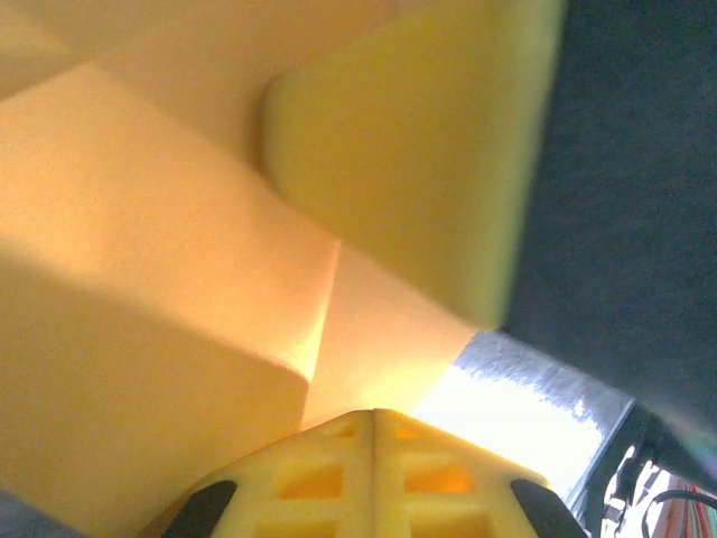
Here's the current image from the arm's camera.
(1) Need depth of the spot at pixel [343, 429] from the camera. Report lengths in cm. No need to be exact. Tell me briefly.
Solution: From where the picture was taken, the spot at pixel [343, 429] is about 8 centimeters away.
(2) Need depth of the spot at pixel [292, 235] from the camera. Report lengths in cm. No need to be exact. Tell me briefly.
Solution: From where the picture was taken, the spot at pixel [292, 235] is about 7 centimeters away.
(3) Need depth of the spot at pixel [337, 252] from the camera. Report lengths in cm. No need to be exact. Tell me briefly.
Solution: From where the picture was taken, the spot at pixel [337, 252] is about 8 centimeters away.
